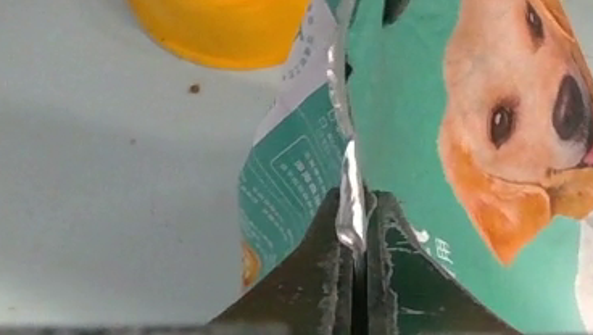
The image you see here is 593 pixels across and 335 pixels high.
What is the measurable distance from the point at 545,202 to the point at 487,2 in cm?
6.8

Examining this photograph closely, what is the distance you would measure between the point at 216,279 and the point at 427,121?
33.4 cm

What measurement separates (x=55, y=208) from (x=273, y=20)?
0.700 ft

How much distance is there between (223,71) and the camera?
1.737 feet

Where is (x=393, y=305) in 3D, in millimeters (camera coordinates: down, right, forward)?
(17, 12, 87)

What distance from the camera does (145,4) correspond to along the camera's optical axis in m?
0.540

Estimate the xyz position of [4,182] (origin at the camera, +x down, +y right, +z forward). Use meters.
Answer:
(0.010, -0.219, 0.553)

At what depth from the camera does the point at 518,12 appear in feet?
0.665

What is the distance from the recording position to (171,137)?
52.8cm

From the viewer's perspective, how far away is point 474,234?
193 millimetres

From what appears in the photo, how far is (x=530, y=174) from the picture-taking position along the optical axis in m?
0.212

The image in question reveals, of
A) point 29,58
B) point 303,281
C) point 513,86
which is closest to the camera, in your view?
point 303,281

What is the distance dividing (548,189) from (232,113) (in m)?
0.332

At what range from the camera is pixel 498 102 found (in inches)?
7.92

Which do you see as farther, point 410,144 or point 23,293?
point 23,293

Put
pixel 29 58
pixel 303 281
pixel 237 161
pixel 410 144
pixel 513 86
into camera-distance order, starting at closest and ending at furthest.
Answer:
pixel 303 281 < pixel 410 144 < pixel 513 86 < pixel 237 161 < pixel 29 58

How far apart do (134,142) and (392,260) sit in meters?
0.453

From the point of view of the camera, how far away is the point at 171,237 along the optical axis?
509 mm

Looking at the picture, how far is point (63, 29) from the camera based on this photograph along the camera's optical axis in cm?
57.3

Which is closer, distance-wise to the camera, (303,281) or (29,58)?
(303,281)

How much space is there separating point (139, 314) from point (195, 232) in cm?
6.7

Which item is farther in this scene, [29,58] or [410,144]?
[29,58]

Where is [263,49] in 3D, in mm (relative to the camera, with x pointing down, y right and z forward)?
(-88, -23, 515)
